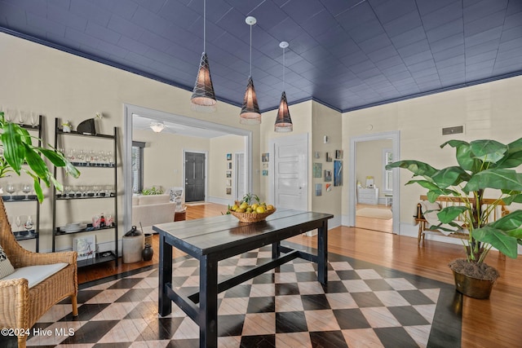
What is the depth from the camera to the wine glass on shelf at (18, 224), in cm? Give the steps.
Edges: (18, 215), (18, 231)
True size across the view ≈ 17.4 cm
Apparent size = 231 − 215 = 16 px
Focal length ≈ 230 px
Distance = focal length × true size / apparent size = 230 × 17.4 / 16 = 250.1 cm
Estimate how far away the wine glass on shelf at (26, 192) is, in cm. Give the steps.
Edges: (27, 184), (26, 200)
True size across the view ≈ 18.4 cm
Apparent size = √((27 − 26)² + (200 − 184)²) = 16 px
Distance = focal length × true size / apparent size = 230 × 18.4 / 16 = 264.5 cm
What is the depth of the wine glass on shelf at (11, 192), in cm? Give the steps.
Edges: (11, 183), (9, 199)
True size across the view ≈ 18.4 cm
Apparent size = √((11 − 9)² + (199 − 183)²) = 16 px
Distance = focal length × true size / apparent size = 230 × 18.4 / 16 = 264.5 cm
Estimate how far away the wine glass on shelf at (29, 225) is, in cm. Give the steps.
Edges: (31, 216), (25, 230)
True size across the view ≈ 17.9 cm
Apparent size = √((31 − 25)² + (230 − 216)²) = 15 px
Distance = focal length × true size / apparent size = 230 × 17.9 / 15 = 274.5 cm
